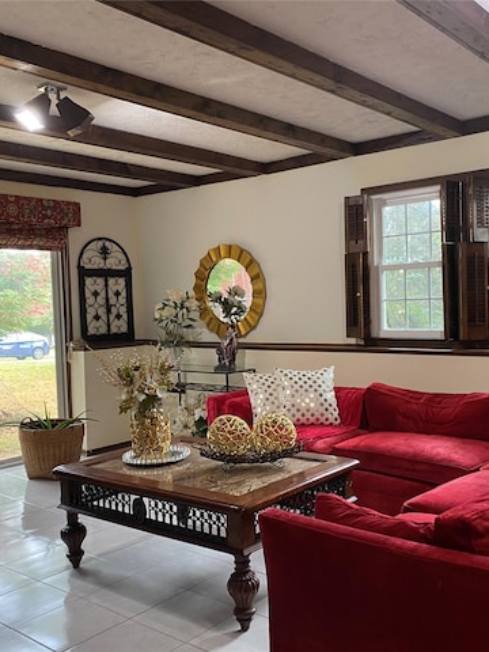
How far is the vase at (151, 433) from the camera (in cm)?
335.2
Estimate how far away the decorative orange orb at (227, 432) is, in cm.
314.3
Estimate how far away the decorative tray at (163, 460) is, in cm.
332.6
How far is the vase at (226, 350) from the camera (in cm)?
544.5
